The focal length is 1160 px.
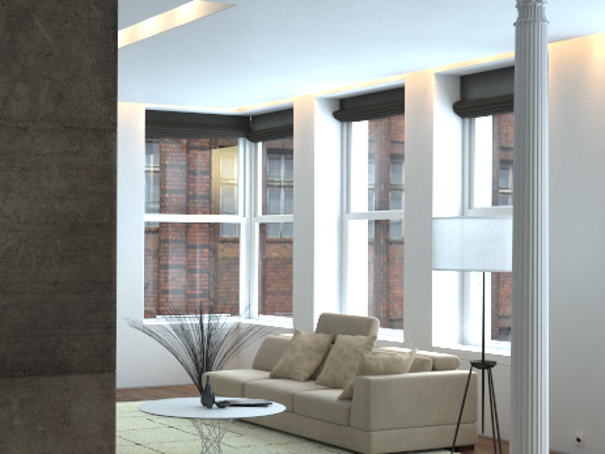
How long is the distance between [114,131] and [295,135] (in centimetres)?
716

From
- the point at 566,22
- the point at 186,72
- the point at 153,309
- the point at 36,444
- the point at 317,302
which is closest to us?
the point at 36,444

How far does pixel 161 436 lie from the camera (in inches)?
355

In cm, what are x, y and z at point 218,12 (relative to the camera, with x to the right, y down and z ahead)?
(-54, -135, 733)

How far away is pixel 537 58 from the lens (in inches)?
223

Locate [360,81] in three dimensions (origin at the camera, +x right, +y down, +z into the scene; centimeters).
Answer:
(51, -130, 1052)

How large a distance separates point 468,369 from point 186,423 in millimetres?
2375

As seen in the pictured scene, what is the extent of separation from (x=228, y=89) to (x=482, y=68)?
2485 mm

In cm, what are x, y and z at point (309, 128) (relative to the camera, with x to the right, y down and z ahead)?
(7, -98, 1167)

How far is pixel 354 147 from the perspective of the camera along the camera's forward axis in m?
11.7

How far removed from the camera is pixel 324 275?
11636 millimetres

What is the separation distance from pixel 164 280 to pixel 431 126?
402 centimetres

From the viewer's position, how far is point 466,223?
7.82m

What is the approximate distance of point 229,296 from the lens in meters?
13.2

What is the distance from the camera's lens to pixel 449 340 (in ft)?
33.2

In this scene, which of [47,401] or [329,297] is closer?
[47,401]

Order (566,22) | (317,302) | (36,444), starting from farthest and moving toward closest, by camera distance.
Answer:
(317,302) → (566,22) → (36,444)

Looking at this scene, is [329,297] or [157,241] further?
[157,241]

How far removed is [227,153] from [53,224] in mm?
8607

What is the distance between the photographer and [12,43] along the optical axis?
4562mm

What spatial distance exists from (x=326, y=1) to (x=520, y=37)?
170 centimetres

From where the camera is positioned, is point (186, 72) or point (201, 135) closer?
point (186, 72)

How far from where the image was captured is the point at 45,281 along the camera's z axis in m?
4.62
